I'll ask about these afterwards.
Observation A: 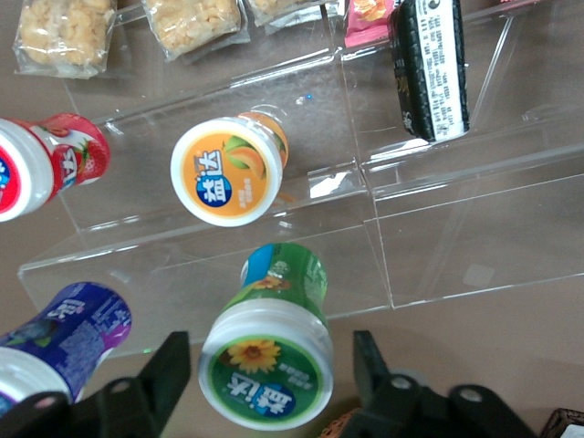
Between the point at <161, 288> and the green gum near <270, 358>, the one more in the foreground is the green gum near <270, 358>.
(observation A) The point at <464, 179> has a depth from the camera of 0.193 m.
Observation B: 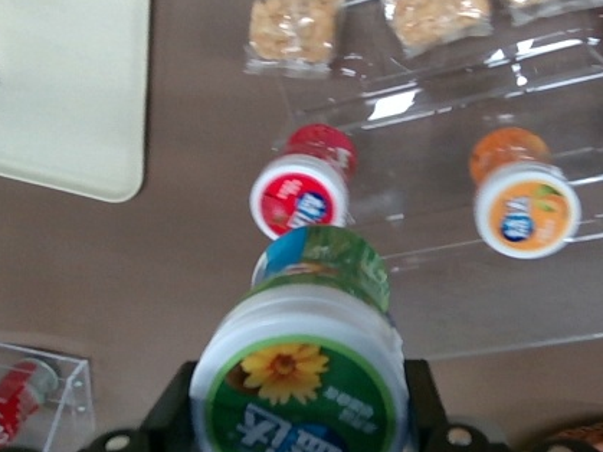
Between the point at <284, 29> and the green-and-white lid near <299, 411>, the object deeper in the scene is the point at <284, 29>.
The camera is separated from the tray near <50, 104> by 0.520 m.
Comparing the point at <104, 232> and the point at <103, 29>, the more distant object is the point at <104, 232>.
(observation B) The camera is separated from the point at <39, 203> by 0.575 m.
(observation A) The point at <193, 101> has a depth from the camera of 0.325 m.
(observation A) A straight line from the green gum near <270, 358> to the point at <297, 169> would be 0.230 m long.
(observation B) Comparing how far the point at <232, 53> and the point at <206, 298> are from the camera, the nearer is the point at <232, 53>.
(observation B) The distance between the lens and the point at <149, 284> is 0.593 m.
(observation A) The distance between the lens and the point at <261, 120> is 0.227 m.
